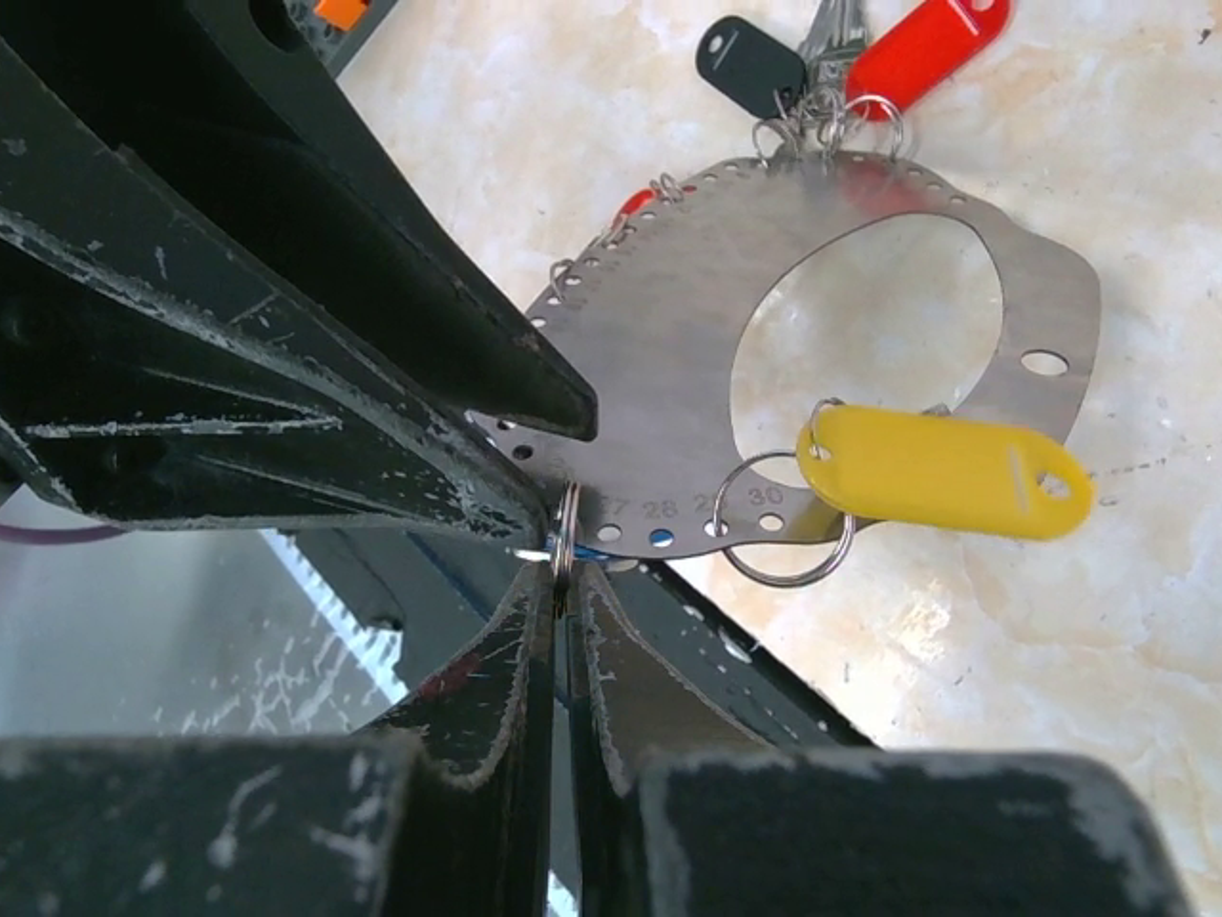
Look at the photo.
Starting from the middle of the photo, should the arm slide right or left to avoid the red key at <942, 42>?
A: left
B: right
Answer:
A
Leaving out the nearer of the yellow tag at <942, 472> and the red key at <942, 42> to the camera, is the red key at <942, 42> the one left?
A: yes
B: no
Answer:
A
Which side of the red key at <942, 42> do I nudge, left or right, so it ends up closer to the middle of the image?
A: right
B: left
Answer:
A
